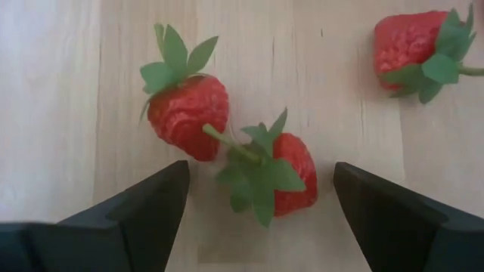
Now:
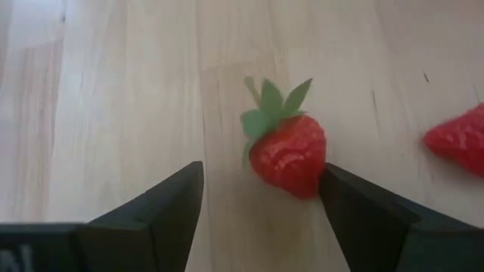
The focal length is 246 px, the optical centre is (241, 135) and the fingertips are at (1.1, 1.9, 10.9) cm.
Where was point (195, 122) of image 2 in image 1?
[92, 49]
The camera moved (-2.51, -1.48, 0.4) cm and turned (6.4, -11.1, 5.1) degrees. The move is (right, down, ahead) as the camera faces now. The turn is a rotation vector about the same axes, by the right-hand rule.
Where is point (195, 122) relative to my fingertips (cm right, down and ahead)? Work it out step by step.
Match in image 1: (92, 49)
Lens distortion: small
With the camera's turn undone = (92, 49) rotated by (-6.4, 11.1, -5.1) degrees = (149, 95)
Disparity in x = 149 − 195 = -46 px
Pixels from centre = 149 − 241 = -92 px
Depth = (focal length × move right − pixels from centre × move ahead) / disparity = (246 × (-2.51) − (-92) × 0.4) / (-46) = (-617.46 − (-36.8)) / (-46) = -580.66 / (-46) = 12.6 cm
Right of the camera = (x − centre x) × depth / focal length = (195 − 241) × 12.6 / 246 = -2.4 cm
Down from the camera = (y − centre y) × depth / focal length = (122 − 135) × 12.6 / 246 = -0.7 cm
Offset = (right, down, depth) − fingertips = (-2.4, -0.7, 12.6) − (1.1, 1.9, 10.9) = (-3.5, -2.6, 1.7) cm
Between the fingers? no
